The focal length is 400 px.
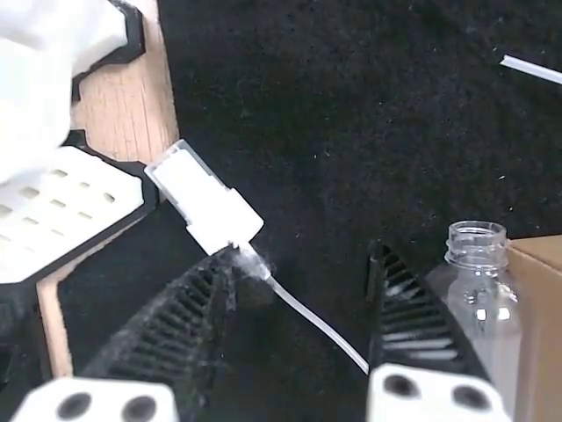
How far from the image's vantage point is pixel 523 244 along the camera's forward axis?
0.526ft

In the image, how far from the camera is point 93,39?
0.434 feet

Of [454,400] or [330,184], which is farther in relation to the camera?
[330,184]

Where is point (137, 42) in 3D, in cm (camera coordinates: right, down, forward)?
(-5.0, -5.9, 14.4)

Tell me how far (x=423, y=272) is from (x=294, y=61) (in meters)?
0.102

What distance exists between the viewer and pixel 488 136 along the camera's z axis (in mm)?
161

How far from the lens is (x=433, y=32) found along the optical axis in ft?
0.496

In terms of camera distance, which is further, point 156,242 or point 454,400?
point 156,242

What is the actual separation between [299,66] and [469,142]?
0.075 metres

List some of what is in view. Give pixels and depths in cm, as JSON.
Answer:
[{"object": "cardboard box", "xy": [537, 299], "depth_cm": 14.1}]

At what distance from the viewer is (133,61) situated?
15.0cm

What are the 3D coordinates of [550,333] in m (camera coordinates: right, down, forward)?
(0.093, 0.043, 0.135)

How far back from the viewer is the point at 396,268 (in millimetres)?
118

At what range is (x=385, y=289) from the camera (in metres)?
0.108

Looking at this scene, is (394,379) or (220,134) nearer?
(394,379)

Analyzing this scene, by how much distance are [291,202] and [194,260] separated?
4.7cm

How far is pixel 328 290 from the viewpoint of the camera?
170 millimetres

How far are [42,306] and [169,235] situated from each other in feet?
0.200
